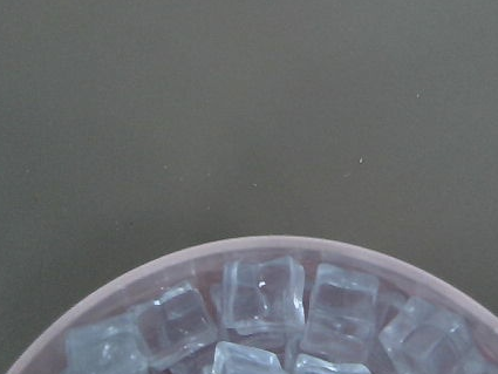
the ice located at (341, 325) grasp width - 2.3 centimetres
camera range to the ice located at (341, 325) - 18.1 centimetres
